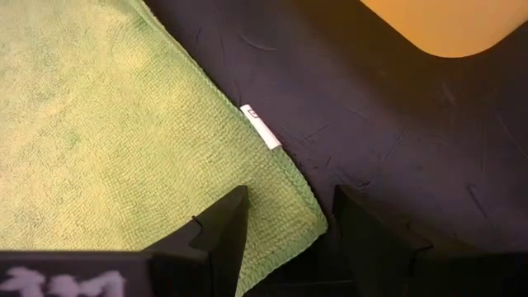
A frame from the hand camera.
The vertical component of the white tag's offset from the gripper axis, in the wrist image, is 2 centimetres up.
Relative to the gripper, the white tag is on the left.
